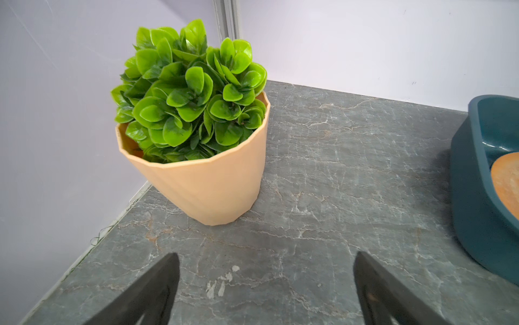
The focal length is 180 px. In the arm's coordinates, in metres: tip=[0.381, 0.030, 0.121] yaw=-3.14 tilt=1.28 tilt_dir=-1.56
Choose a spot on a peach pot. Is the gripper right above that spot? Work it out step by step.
Peach pot: pixel (202, 180)
Spot straight below the gripper: (261, 308)
Error right in the picture ≈ -0.045 m
Error up in the picture ≈ 0.057 m
Picture right, in the arm's axes = (cos(yaw), sin(yaw)) = (cos(-3.14), sin(-3.14)) = (-1.000, -0.002)
Picture up, in the arm's axes = (-sin(yaw), cos(yaw)) = (0.002, -1.000)
Move = error right * picture right + error up * picture up = -0.045 * (-1.000, -0.002) + 0.057 * (0.002, -1.000) = (0.045, -0.057) m
Goal = tip + move = (0.381, 0.030) + (0.045, -0.057) = (0.426, -0.027) m
Distance to move = sqrt(0.045^2 + (-0.057)^2) = 0.073 m
Lined up (within 0.02 m)? 0.073 >= 0.02, so no
